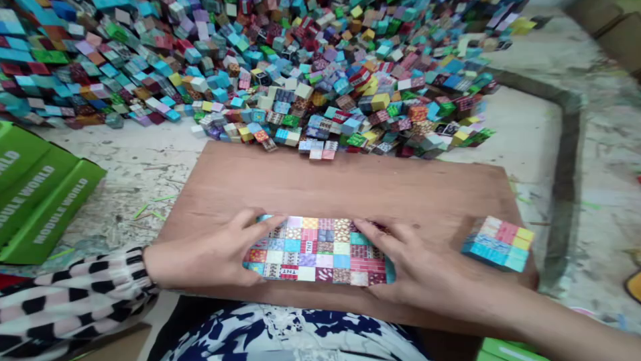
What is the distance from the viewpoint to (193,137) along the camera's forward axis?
0.41 metres

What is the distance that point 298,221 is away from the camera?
27.1 centimetres

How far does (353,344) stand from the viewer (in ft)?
0.58

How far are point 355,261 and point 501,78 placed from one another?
25.07 inches

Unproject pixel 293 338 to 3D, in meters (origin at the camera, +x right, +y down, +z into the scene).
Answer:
(-0.023, 0.193, 0.169)

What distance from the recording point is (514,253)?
31.5 centimetres

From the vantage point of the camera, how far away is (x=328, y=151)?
15.04 inches

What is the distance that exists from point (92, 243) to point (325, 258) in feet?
1.14

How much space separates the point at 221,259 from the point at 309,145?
0.905ft

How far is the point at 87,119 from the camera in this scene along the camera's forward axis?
380mm

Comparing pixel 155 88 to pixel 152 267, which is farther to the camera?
pixel 155 88

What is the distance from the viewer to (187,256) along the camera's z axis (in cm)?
16.0

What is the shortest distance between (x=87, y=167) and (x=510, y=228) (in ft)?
2.14

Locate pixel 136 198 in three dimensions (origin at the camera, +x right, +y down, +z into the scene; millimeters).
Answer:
(-306, 37, 305)

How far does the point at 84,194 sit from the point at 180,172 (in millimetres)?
162

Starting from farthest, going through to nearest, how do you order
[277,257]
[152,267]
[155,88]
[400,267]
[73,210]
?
[155,88], [73,210], [277,257], [400,267], [152,267]

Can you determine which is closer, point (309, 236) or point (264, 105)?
point (309, 236)

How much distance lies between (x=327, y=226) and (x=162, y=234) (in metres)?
0.24

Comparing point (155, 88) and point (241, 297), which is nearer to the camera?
point (241, 297)

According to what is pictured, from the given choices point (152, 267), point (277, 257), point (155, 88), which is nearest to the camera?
point (152, 267)

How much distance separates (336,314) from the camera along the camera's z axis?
213 mm

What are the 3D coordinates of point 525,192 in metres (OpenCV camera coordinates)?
(0.330, 0.033, 0.421)

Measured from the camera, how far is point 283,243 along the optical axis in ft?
0.82
